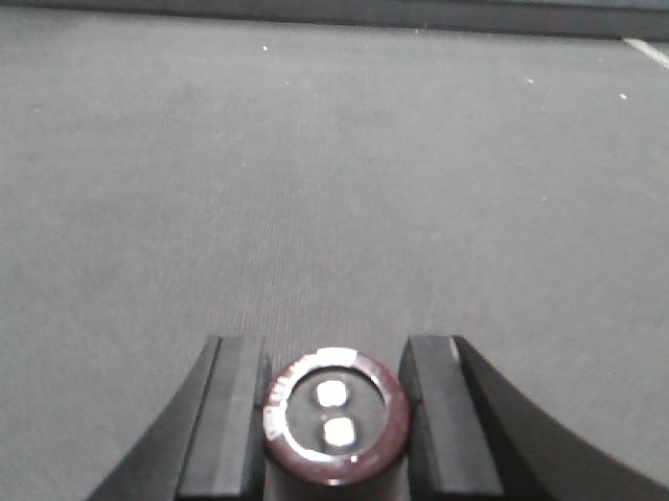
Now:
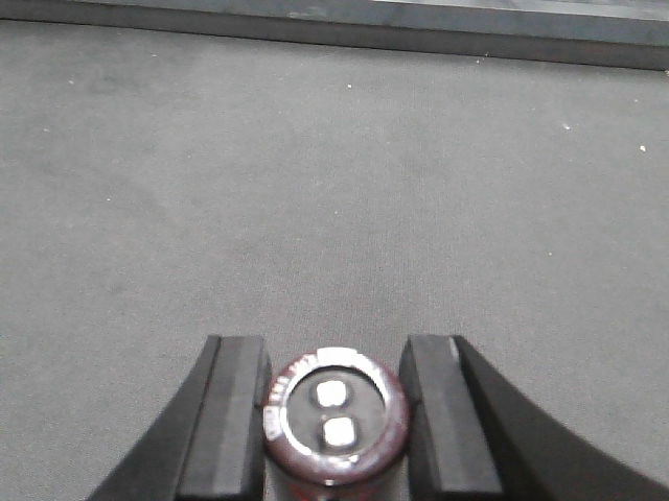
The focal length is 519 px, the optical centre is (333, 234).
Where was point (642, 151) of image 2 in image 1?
[624, 99]
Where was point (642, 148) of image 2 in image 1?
[623, 97]
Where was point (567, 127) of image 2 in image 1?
[530, 81]
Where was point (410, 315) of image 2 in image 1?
[356, 279]
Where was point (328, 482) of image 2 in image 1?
moved
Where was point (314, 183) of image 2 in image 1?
[213, 135]
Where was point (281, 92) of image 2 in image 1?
[177, 53]
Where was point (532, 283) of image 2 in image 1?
[528, 231]
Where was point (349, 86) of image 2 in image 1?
[265, 48]
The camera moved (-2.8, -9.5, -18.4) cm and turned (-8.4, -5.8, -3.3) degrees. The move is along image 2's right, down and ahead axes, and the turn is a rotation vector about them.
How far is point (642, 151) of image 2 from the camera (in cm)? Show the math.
Match in image 1: (624, 99)
Lens distortion: small
Corrected for the turn = (624, 99) rotated by (8.4, 5.8, 3.3) degrees = (726, 22)
Parallax in y = 22 - 151 = -129 px
Pixels from centre = 22 - 234 = -212 px
Depth = (focal length * move down - pixels from centre * move ahead) / parallax = (519 * (-9.5) - (-212) * (-18.4)) / (-129) = (-4930.5 - 3900.8) / (-129) = -8831.3 / (-129) = 68.5 cm
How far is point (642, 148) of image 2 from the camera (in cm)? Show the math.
Match in image 1: (623, 97)
Lens distortion: small
Corrected for the turn = (623, 97) rotated by (8.4, 5.8, 3.3) degrees = (725, 20)
Parallax in y = 20 - 148 = -128 px
Pixels from centre = 20 - 234 = -214 px
Depth = (focal length * move down - pixels from centre * move ahead) / parallax = (519 * (-9.5) - (-214) * (-18.4)) / (-128) = (-4930.5 - 3937.6) / (-128) = -8868.1 / (-128) = 69.3 cm
